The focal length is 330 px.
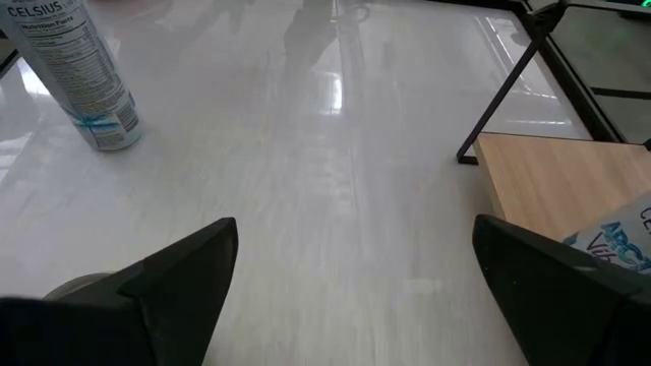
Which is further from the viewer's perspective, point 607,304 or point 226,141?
point 226,141

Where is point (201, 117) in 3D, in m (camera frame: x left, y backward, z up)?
(0.142, -0.376, 0.076)

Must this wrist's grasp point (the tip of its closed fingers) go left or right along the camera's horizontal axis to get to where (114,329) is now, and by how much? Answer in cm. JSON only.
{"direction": "left", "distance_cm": 4.4}

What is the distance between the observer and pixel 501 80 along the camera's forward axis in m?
0.49

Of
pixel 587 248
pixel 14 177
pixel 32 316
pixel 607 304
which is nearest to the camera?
pixel 32 316

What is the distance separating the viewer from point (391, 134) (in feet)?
1.30

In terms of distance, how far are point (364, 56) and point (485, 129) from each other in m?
0.20

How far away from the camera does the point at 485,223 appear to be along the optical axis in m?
0.10

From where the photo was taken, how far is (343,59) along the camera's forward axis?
0.47 metres

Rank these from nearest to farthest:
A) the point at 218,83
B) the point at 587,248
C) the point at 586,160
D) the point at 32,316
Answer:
the point at 32,316
the point at 587,248
the point at 586,160
the point at 218,83

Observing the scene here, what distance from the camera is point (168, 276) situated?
6.8 centimetres

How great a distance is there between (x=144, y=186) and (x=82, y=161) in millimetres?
72

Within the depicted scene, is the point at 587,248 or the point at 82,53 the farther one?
the point at 82,53

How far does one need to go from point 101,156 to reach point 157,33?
222 millimetres

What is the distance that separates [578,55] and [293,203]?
2545mm

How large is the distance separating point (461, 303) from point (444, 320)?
0.02 metres

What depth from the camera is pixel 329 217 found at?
0.32 meters

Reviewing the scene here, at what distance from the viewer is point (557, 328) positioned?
0.07 m

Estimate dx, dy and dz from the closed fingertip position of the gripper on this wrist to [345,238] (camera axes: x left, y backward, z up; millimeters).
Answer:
(-7, -202, -33)

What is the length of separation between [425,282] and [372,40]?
1.234ft

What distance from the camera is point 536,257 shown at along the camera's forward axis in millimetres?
80

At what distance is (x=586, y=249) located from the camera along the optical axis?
21.6 cm

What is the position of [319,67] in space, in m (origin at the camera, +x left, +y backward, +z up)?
(0.009, -0.453, 0.159)

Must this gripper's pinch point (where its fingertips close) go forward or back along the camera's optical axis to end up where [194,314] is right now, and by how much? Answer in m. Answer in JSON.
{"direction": "back", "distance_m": 0.031}

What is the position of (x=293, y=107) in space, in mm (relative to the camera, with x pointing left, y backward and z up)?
(40, -403, 93)

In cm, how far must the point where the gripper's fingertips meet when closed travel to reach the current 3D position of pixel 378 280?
19.8
